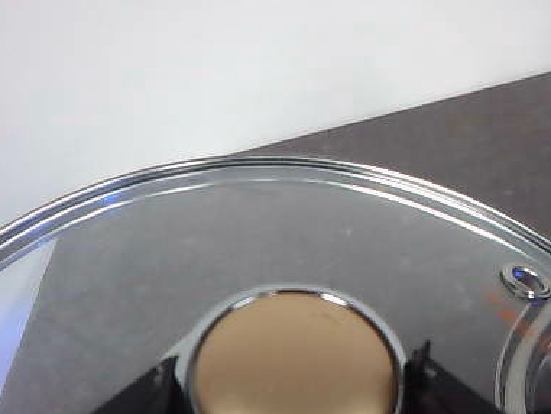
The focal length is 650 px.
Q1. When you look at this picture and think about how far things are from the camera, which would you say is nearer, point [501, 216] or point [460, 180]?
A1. Point [501, 216] is closest.

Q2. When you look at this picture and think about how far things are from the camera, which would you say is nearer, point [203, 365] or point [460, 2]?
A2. Point [203, 365] is closest.

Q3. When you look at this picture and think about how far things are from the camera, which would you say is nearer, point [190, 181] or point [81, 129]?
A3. Point [190, 181] is closest.

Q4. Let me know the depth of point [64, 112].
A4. Looks like 0.76 m.

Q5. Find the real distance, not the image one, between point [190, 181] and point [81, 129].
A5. I'd say 0.58 m.

